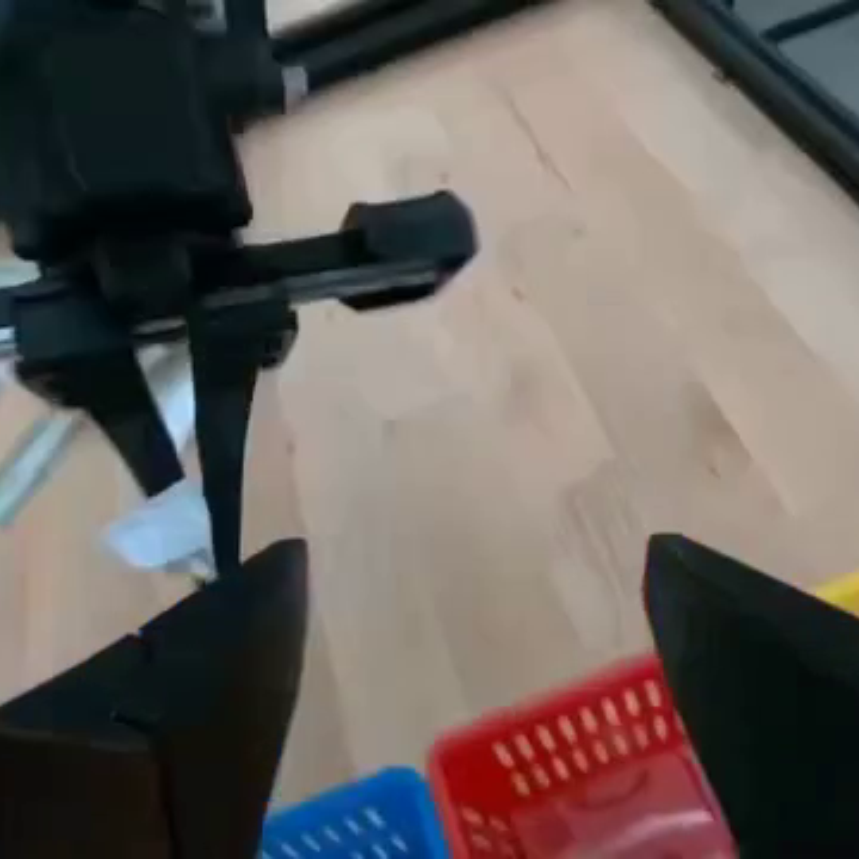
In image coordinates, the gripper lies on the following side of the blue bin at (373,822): right.
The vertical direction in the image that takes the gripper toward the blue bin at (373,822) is down.
